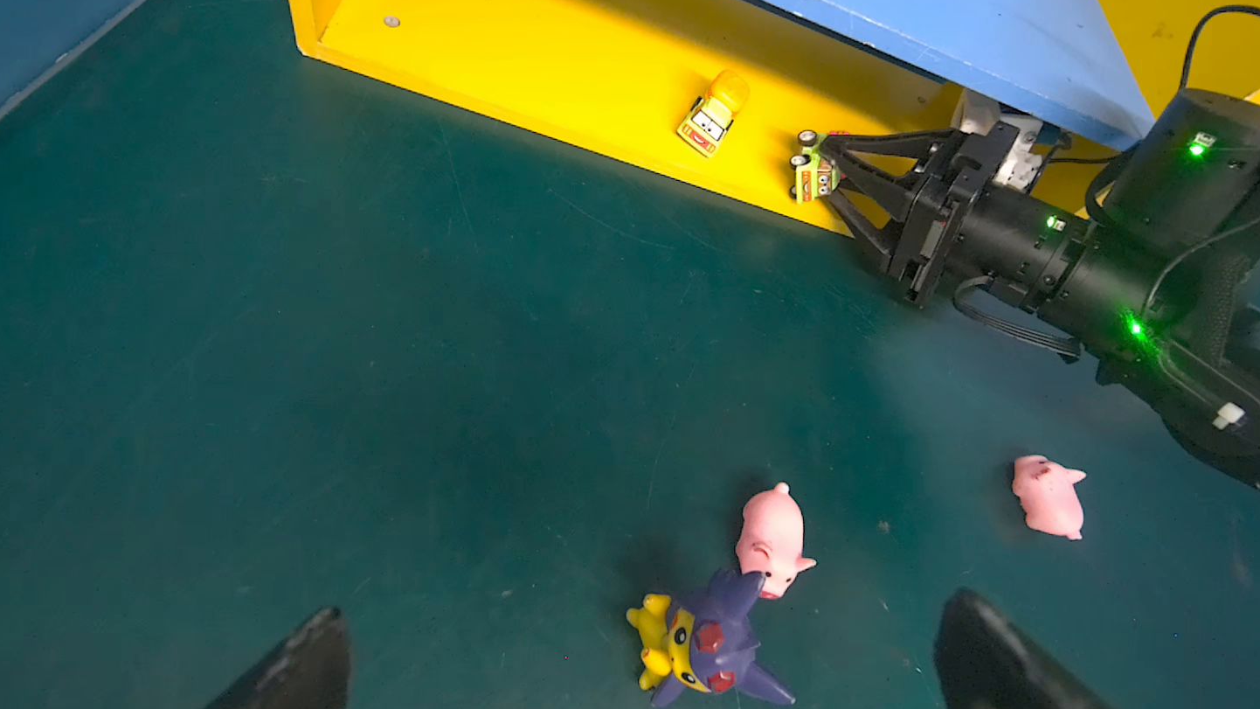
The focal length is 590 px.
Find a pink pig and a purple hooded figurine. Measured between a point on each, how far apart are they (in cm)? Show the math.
Pink pig: pixel (771, 534), depth ≈ 28.1 cm
Purple hooded figurine: pixel (695, 633), depth ≈ 22.5 cm
Offset across the image ≈ 4.4 cm
Depth offset = 28.1 − 22.5 = 5.6 cm
Distance = √(offset across the image² + depth offset²) = √(4.4² + 5.6²) = 7.1 cm
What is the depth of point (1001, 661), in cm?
7.7
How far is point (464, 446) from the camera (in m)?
0.274
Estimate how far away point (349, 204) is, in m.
0.307
